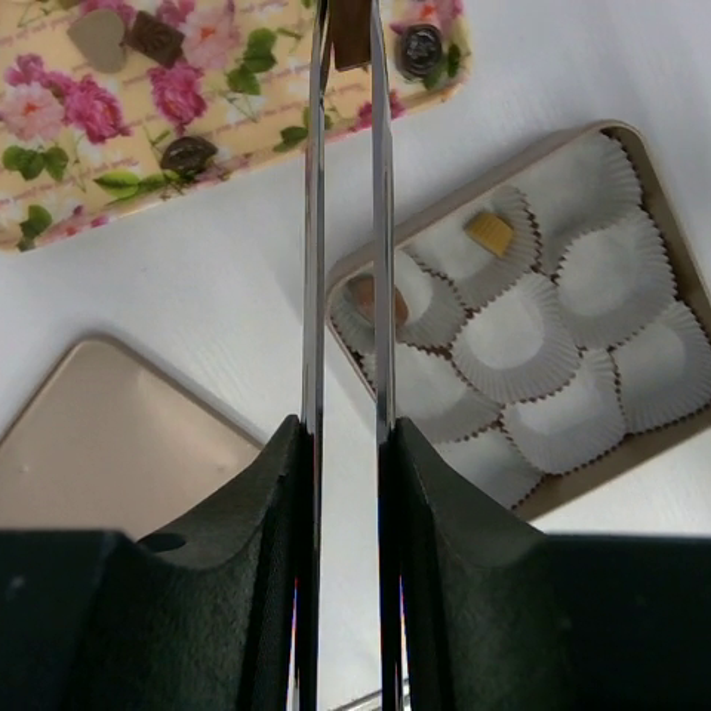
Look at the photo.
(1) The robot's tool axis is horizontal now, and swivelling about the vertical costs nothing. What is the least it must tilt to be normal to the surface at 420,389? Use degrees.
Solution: approximately 82 deg
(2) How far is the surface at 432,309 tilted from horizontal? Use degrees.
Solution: approximately 32 deg
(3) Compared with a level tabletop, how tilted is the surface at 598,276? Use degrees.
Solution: approximately 1 deg
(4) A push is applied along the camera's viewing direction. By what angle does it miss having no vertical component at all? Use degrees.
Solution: approximately 73 deg
